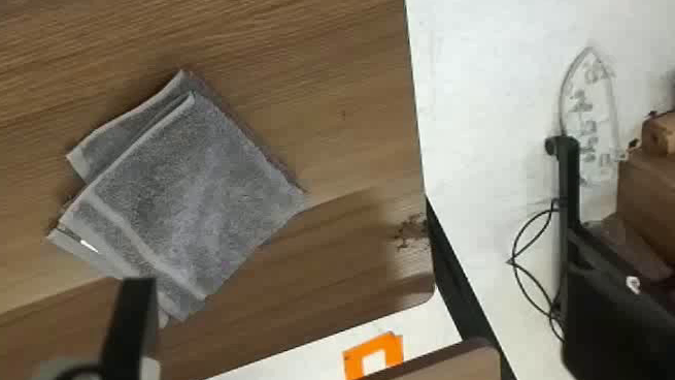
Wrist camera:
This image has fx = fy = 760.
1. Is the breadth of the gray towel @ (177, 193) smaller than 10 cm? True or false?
False.
